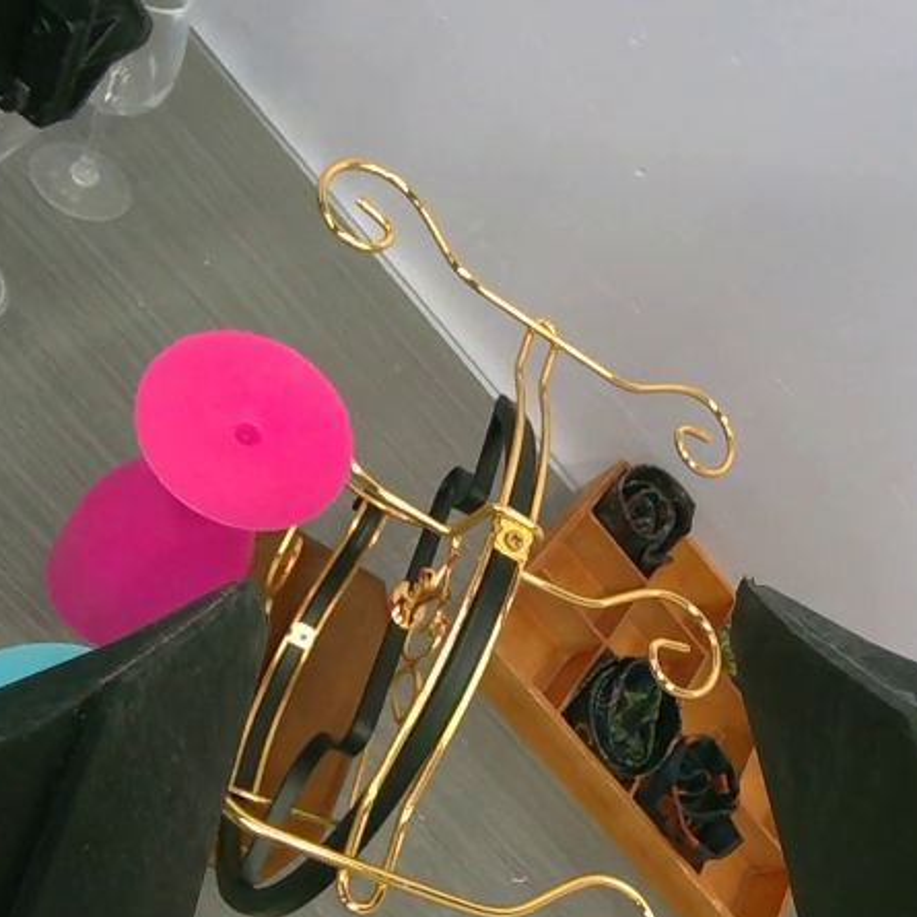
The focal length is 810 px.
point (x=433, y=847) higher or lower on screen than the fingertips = lower
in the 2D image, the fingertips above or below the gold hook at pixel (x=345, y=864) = above
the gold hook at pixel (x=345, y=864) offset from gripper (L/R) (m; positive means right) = -0.048
